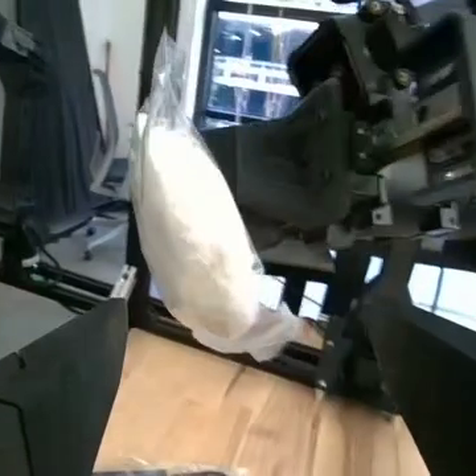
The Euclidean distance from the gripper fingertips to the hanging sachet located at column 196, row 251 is 2.5 cm.
